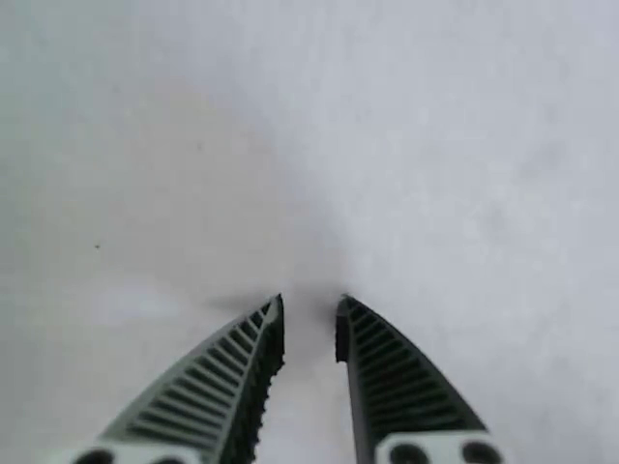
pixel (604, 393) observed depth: 13.4 cm
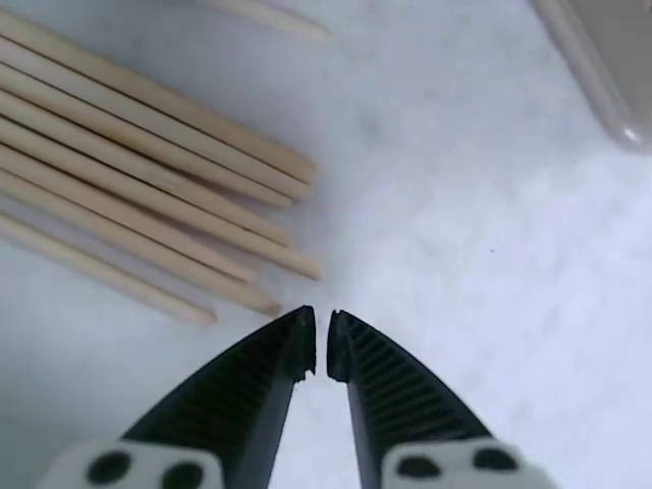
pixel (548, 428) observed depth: 15.5 cm
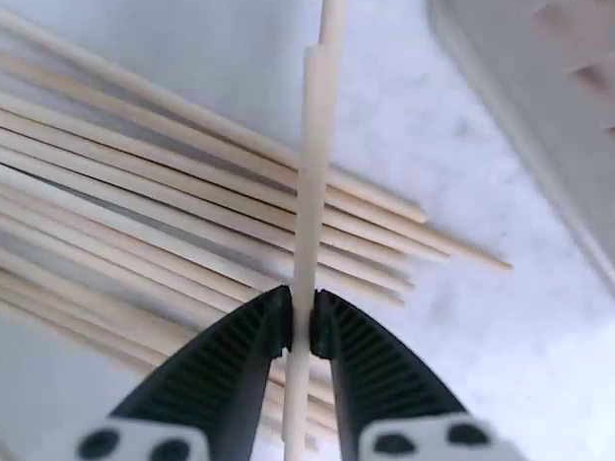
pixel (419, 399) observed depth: 8.4 cm
